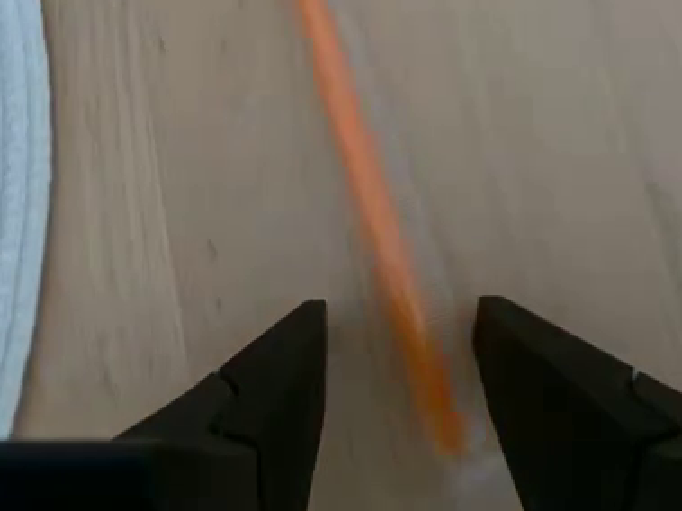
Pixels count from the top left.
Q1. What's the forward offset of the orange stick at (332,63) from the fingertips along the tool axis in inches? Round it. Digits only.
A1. 1

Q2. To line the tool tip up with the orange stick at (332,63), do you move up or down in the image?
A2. up

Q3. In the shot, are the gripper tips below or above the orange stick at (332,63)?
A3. below

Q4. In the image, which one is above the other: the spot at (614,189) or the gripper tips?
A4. the spot at (614,189)

